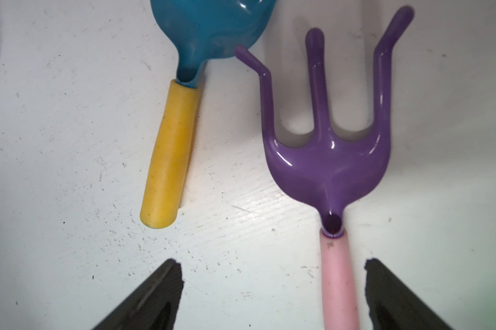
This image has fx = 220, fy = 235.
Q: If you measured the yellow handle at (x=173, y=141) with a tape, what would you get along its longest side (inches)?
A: 3.8 in
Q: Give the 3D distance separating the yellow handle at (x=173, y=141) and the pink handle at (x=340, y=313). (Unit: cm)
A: 15.1 cm
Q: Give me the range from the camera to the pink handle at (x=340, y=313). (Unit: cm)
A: 14.4 cm
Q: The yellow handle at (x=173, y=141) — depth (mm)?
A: 135 mm
